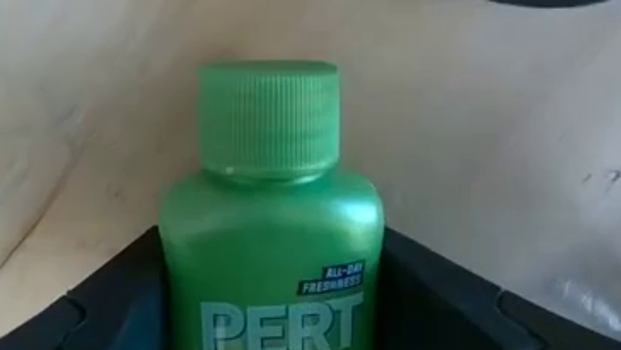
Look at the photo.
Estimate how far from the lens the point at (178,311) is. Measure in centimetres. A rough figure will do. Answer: Around 8 cm.
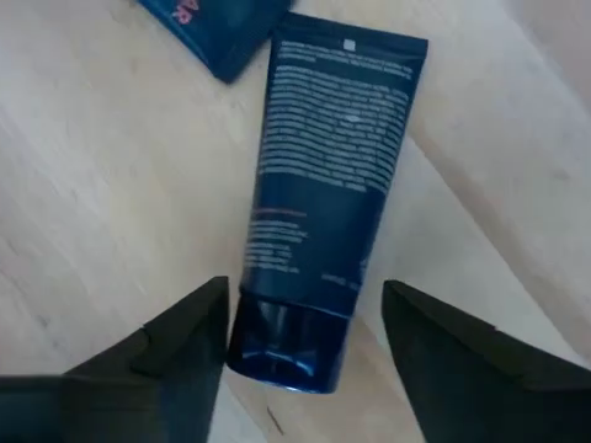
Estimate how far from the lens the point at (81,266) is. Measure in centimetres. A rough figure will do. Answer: Around 11 cm.
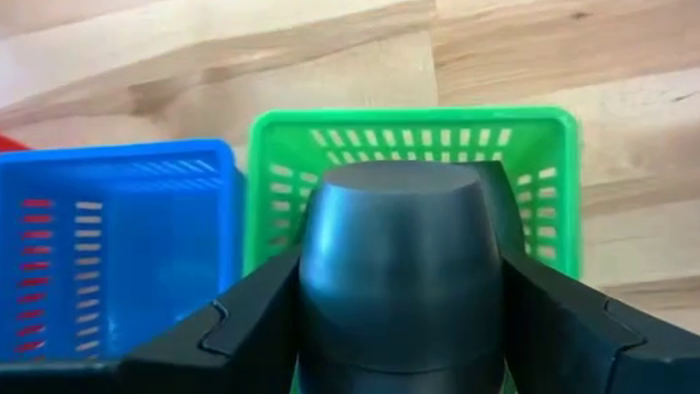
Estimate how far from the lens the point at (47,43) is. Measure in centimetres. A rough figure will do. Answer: Around 26 cm.
